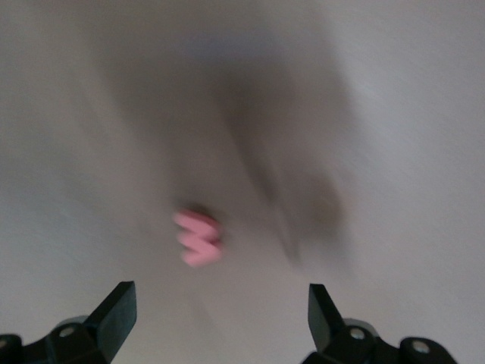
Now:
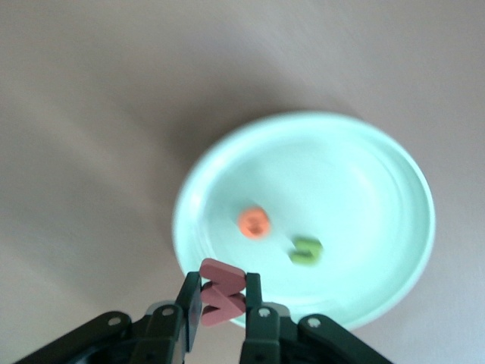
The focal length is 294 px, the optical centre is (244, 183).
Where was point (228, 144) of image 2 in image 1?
out of view
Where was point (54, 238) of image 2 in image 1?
out of view
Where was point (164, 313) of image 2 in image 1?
on the gripper
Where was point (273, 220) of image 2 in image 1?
out of view
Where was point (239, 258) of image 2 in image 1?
out of view
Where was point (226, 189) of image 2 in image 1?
out of view
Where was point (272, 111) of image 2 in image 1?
out of view
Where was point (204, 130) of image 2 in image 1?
out of view
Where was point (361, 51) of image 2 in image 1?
out of view
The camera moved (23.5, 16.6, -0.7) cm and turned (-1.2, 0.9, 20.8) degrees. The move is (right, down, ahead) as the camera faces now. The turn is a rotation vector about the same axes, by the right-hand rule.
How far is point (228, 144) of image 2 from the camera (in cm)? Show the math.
Same point in image 1: out of view, so can't triangulate
Depth ≈ 19.9 cm
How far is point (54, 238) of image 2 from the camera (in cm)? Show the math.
Same point in image 1: out of view, so can't triangulate
Depth ≈ 26.6 cm
